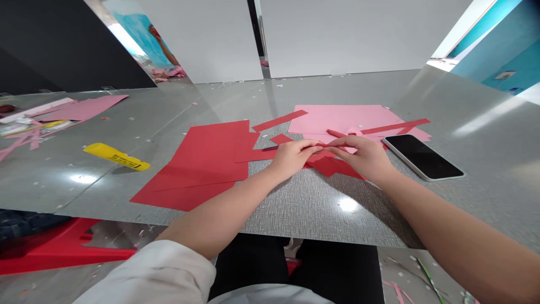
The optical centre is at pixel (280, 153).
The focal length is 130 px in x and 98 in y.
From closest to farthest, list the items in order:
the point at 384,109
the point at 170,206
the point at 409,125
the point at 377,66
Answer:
the point at 170,206
the point at 409,125
the point at 384,109
the point at 377,66

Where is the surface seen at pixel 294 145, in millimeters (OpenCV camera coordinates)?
(24, -17, 221)

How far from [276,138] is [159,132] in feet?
1.391

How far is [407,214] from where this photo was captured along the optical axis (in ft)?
0.606

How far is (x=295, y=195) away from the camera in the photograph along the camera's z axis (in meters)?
0.256

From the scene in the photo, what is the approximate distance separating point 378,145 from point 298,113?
0.340 m

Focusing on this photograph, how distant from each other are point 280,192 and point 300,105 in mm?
437

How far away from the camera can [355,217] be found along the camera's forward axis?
0.725 feet

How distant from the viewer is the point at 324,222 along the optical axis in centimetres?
22.0

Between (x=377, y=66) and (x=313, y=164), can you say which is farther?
(x=377, y=66)

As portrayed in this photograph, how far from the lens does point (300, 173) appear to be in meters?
0.293

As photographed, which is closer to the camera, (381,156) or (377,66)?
(381,156)

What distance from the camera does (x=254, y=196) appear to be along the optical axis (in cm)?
20.6

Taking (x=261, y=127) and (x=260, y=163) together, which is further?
(x=261, y=127)

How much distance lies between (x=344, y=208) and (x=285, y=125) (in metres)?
0.331

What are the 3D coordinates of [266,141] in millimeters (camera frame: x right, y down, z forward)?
(-40, -44, 380)

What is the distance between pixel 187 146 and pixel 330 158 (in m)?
0.400

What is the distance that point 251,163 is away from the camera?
32.2 cm

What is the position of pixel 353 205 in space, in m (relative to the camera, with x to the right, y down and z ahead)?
(0.131, 0.125, 0.235)

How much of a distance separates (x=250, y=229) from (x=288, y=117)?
420 mm

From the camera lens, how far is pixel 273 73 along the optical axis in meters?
0.752

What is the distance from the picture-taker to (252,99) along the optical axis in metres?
0.598

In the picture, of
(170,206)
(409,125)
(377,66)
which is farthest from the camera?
(377,66)
